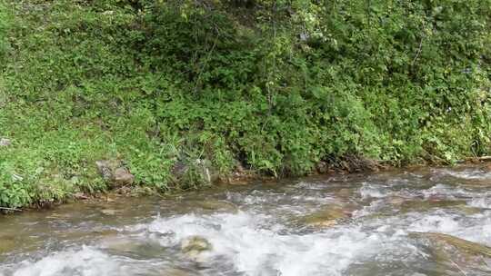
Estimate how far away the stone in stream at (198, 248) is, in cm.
537.5
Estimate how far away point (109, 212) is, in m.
6.363
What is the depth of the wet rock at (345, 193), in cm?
741.0
